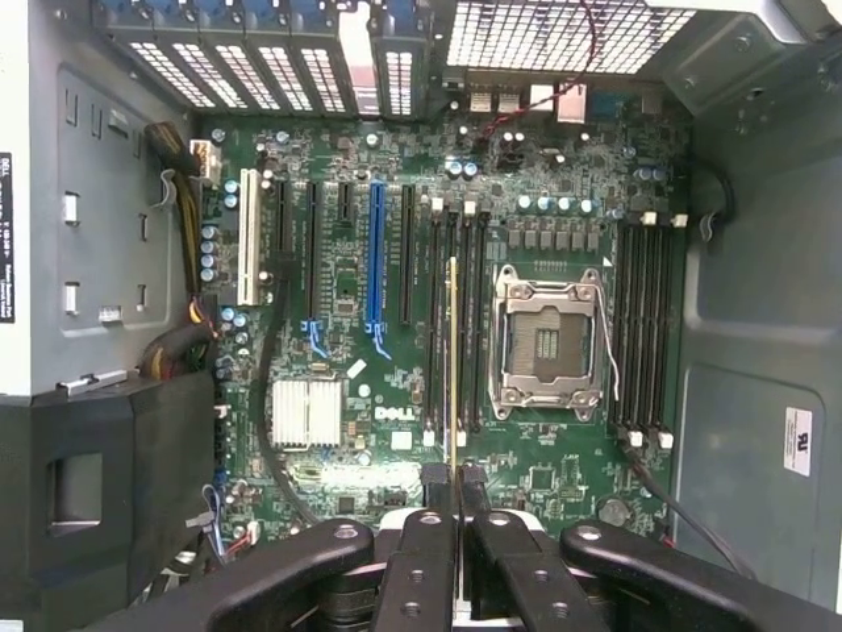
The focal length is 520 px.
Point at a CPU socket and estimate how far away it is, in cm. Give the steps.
Pixel: (545, 356)
Edge pixels: (544, 407), (548, 282)
Apparent size = sqrt((548 - 544)^2 + (407 - 282)^2) = 125 px
Physical size ≈ 8.3 cm
Depth = focal length * physical size / apparent size = 520 * 8.3 / 125 = 34.5 cm
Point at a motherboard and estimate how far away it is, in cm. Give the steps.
Pixel: (483, 302)
Edge pixels: (219, 319), (678, 312)
Apparent size = sqrt((678 - 219)^2 + (319 - 312)^2) = 459 px
Physical size ≈ 30.5 cm
Depth = focal length * physical size / apparent size = 520 * 30.5 / 459 = 34.6 cm
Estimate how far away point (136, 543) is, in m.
0.235
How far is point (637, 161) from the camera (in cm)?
34.3
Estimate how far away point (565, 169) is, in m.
0.342
